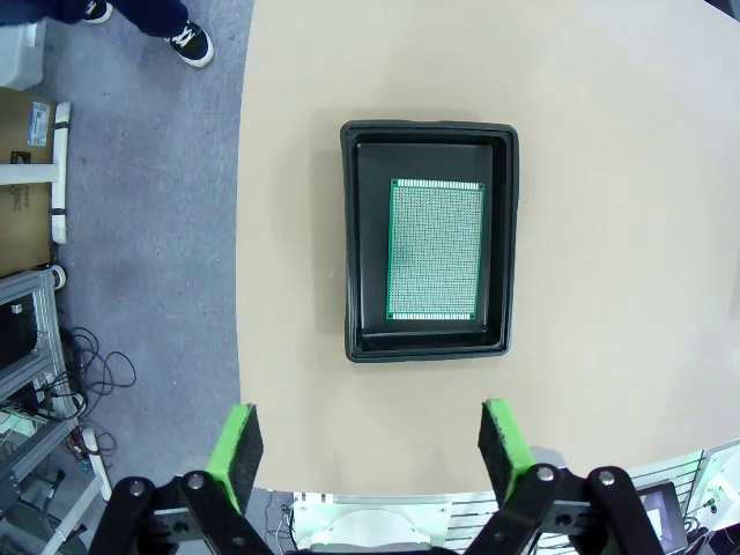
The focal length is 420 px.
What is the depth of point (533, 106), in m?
0.325
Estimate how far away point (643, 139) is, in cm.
33.2
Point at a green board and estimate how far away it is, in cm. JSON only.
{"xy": [435, 231], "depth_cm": 34.4}
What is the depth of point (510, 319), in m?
0.333
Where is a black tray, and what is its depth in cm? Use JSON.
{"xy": [382, 150], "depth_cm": 32.7}
